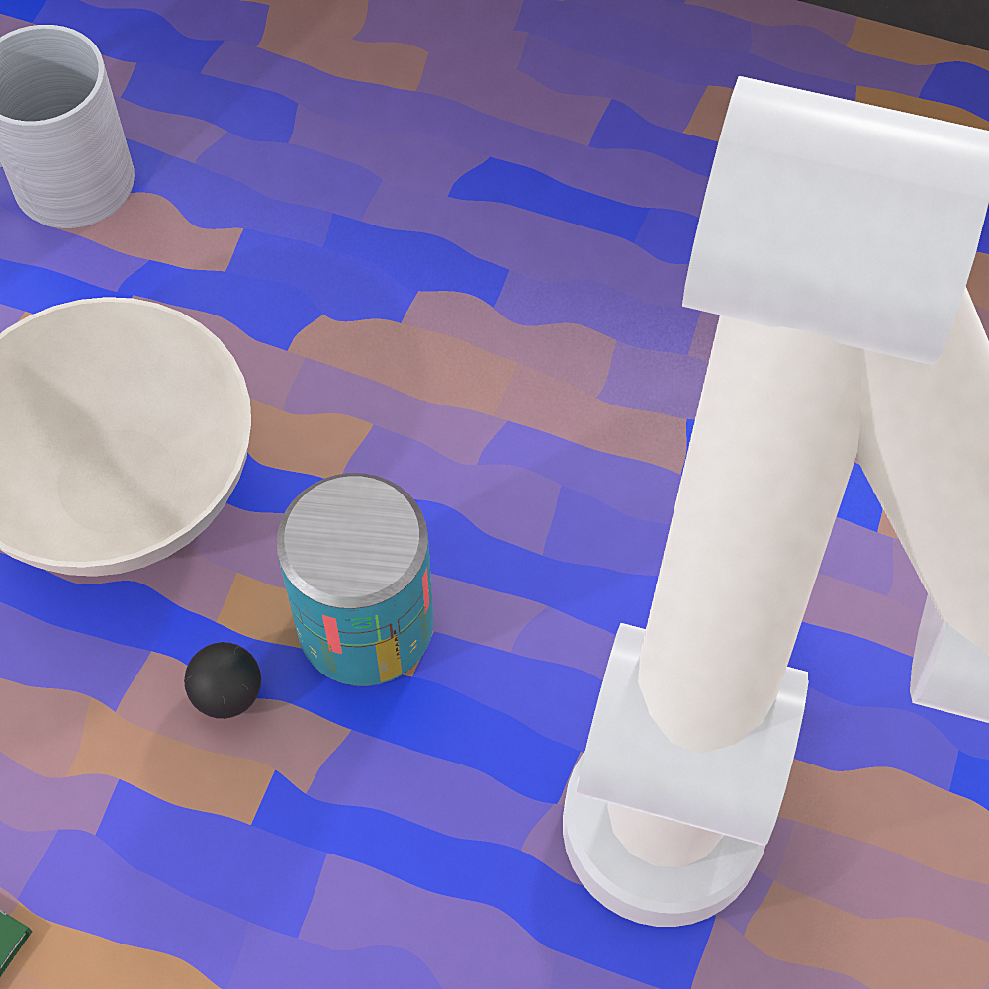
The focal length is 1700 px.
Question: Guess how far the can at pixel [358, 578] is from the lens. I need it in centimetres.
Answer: roughly 81.6 cm

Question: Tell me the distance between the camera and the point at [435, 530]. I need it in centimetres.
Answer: roughly 95.1 cm

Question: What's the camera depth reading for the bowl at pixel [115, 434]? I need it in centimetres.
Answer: roughly 97.4 cm

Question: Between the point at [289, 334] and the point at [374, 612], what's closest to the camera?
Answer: the point at [374, 612]

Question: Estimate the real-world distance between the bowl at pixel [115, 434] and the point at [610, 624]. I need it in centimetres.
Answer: roughly 30.4 cm

